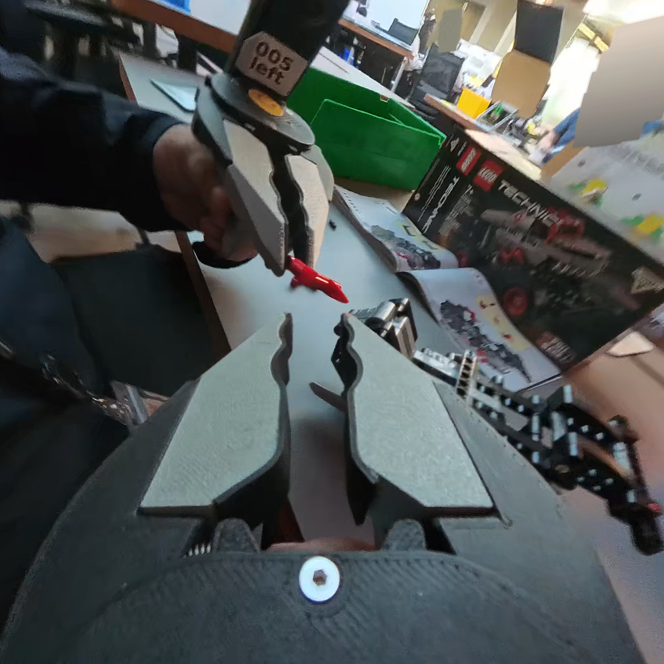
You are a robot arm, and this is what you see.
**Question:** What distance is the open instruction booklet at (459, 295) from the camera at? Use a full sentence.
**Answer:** From where the picture was taken, the open instruction booklet at (459, 295) is about 16.7 inches away.

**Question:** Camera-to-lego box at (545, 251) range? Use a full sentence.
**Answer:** The lego box at (545, 251) appears at a camera distance of 16.1 inches.

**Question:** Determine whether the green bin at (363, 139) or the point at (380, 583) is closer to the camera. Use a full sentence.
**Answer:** Between the green bin at (363, 139) and the point at (380, 583), the lens is nearest to the point at (380, 583).

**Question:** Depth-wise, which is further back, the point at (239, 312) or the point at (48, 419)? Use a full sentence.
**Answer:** Given the point at (239, 312) and the point at (48, 419), the farther one from the lens is the point at (239, 312).

